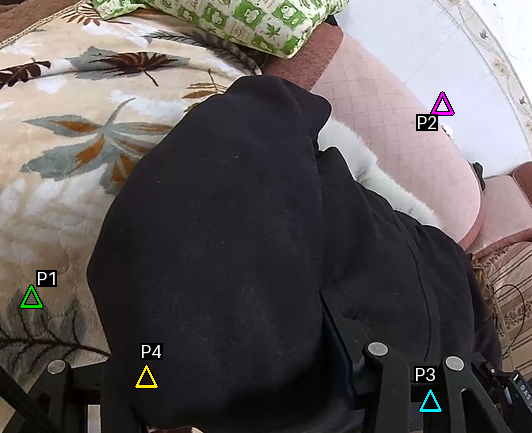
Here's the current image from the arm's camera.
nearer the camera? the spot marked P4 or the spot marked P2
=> The spot marked P4.
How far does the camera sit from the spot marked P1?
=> 11.3cm.
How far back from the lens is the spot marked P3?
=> 6.0cm.
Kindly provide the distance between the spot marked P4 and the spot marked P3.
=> 9.0cm.
